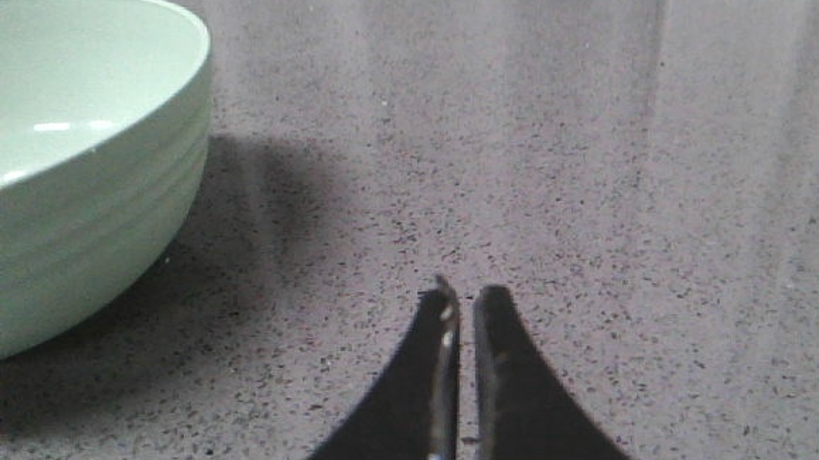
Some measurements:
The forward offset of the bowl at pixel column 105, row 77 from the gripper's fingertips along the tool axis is 23 cm.
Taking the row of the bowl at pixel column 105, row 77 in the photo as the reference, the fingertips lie below it.
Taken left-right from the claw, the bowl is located 17 cm to the left.
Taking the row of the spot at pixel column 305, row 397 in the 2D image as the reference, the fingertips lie above it.
